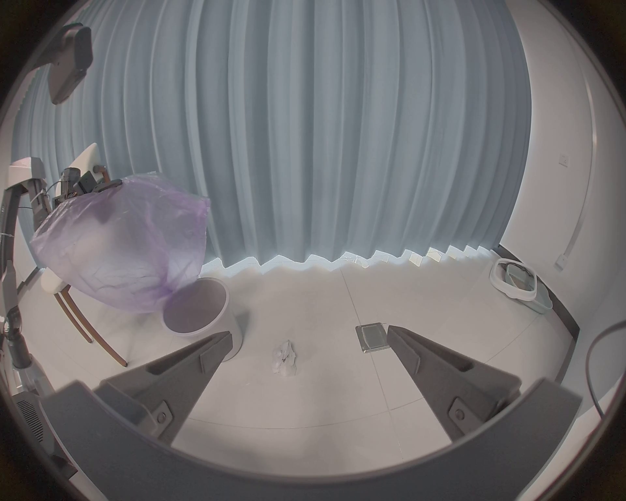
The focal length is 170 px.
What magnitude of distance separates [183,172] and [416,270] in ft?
4.191

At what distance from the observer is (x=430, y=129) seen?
1.801 ft

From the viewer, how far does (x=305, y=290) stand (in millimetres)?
779

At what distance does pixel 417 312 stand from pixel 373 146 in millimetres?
736

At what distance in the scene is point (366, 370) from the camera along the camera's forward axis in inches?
18.37

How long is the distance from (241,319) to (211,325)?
305mm

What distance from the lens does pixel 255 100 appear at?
19.29 inches

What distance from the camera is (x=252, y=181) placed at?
0.654 m

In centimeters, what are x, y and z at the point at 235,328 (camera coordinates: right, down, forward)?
(-24.7, 25.1, 48.7)

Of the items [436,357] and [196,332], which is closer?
[436,357]

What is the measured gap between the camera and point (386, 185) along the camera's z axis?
0.705 meters

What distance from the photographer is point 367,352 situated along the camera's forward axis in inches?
20.38

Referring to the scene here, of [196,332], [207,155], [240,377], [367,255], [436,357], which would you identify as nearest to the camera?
[436,357]

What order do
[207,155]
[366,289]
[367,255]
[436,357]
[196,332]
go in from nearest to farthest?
[436,357], [196,332], [207,155], [366,289], [367,255]

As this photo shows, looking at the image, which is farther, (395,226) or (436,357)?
(395,226)

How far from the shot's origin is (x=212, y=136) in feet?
1.770

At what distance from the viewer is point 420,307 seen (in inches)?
25.45

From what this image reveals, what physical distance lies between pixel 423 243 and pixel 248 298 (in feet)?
3.293

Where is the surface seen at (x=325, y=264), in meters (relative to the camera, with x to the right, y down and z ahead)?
(0.075, 0.073, 0.930)

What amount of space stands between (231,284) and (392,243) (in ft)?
2.941

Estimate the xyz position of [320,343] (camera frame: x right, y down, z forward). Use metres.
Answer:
(0.029, 0.333, 0.560)

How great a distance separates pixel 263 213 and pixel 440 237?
104.9cm

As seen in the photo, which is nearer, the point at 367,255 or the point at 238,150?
the point at 238,150
